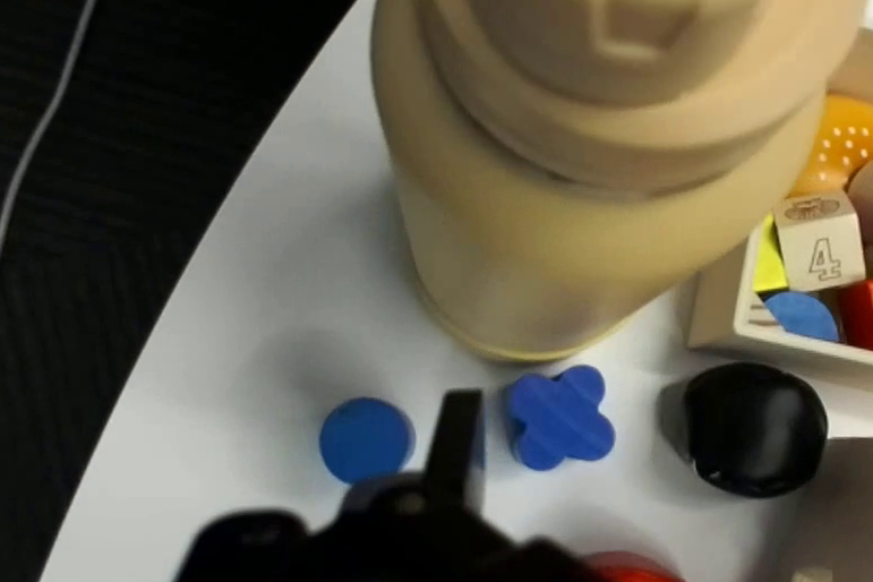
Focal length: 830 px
**Question:** Is the cube @ (816, 221)'s width bigger than 0.78 inches? Reply YES or NO.
**Answer:** YES

